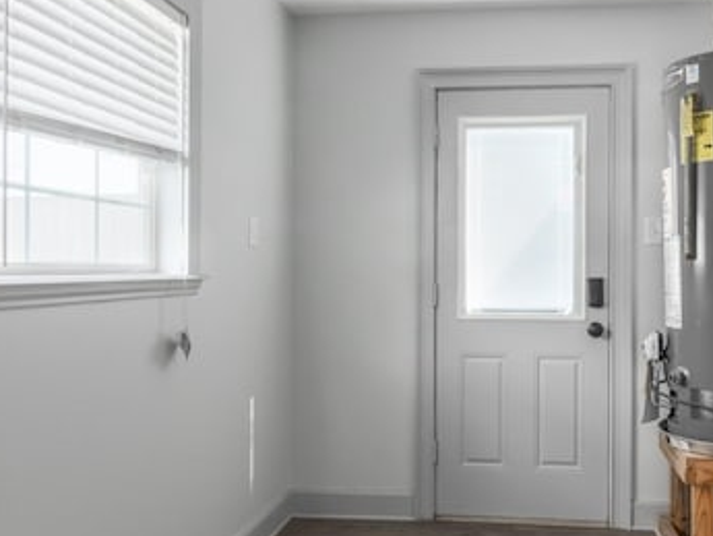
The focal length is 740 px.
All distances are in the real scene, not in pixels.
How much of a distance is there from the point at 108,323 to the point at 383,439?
1746 millimetres

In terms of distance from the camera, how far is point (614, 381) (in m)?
3.22

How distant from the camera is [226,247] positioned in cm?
283

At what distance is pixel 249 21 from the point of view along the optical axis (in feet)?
10.0

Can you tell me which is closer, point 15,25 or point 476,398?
point 15,25

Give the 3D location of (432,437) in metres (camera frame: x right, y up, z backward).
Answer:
(0.37, -0.80, -3.43)

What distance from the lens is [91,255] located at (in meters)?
2.11

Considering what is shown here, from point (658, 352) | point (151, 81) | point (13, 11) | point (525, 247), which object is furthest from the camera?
point (525, 247)

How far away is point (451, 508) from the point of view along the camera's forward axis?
3.42 meters

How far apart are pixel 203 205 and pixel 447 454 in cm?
164

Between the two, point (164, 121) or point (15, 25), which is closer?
point (15, 25)

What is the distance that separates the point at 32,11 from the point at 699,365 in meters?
2.31

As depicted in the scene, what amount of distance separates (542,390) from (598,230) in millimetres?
781

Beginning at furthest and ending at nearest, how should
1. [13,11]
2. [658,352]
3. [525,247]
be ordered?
[525,247] → [658,352] → [13,11]

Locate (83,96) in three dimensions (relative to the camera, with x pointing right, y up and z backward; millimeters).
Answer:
(-684, 438, -2019)

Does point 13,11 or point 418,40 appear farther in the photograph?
point 418,40

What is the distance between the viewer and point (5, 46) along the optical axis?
5.65 feet

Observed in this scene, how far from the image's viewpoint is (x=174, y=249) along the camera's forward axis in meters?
2.48

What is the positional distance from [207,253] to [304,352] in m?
1.06

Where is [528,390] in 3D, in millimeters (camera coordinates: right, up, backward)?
(800, -569, -3336)

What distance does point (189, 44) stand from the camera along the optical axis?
2.52 m

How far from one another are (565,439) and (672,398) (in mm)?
704

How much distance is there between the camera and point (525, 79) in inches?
131
